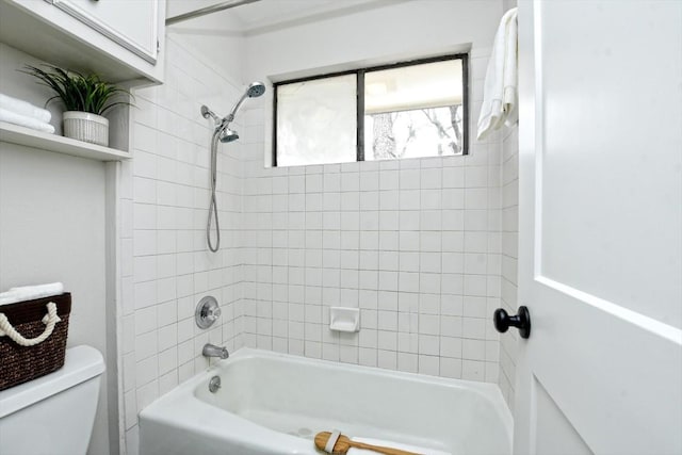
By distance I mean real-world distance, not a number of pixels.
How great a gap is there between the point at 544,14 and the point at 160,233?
156 cm

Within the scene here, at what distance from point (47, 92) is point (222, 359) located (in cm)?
148

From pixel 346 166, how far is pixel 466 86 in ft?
2.68

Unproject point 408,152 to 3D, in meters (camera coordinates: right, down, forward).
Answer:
(0.41, -0.45, 1.88)

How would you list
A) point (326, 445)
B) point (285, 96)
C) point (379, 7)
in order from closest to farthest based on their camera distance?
point (326, 445)
point (379, 7)
point (285, 96)

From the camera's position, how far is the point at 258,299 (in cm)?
203

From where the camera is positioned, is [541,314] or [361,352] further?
[361,352]

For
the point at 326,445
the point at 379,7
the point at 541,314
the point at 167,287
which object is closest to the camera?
the point at 541,314

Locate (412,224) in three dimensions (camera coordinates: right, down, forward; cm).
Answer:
(40, -2, 174)

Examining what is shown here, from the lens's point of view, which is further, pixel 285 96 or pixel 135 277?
pixel 285 96

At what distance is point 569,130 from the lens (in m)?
0.52

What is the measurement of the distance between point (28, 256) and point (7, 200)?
0.19m

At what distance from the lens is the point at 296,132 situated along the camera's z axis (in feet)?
6.92

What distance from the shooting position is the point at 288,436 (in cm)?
119

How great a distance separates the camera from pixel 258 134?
2031 mm

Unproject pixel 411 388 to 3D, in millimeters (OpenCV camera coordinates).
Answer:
(383, 871, 1674)

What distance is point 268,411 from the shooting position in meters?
1.86

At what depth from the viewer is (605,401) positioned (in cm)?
40

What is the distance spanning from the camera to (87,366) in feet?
3.29

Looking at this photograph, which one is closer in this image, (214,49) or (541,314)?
(541,314)

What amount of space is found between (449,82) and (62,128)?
6.10 feet

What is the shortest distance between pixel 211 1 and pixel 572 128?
2000mm

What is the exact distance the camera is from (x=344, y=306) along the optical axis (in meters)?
1.85
